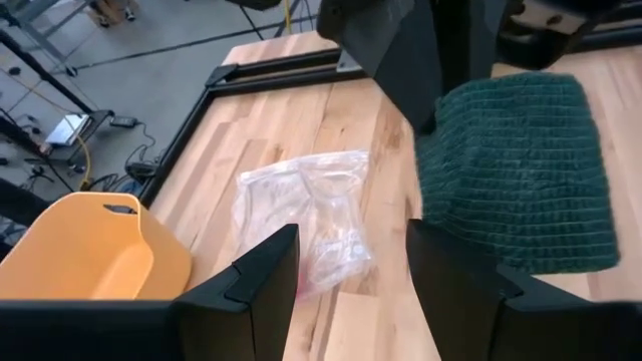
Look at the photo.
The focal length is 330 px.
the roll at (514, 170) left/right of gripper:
right
